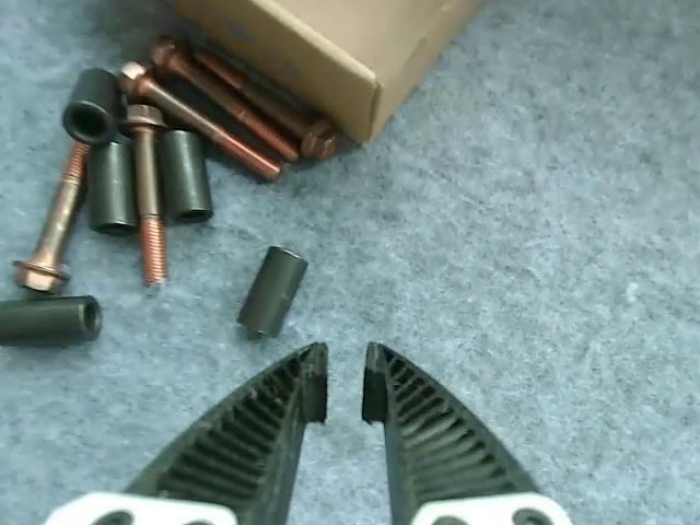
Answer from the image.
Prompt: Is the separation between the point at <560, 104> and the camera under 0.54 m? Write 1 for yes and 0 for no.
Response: 1

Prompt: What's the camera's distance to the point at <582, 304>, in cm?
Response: 21.7 cm.

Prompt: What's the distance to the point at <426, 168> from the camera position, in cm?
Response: 22.2 cm.

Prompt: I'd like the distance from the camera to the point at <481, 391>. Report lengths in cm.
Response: 20.8 cm.

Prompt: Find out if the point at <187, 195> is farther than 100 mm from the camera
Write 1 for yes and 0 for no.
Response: 1

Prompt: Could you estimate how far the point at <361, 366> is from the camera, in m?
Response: 0.206 m.

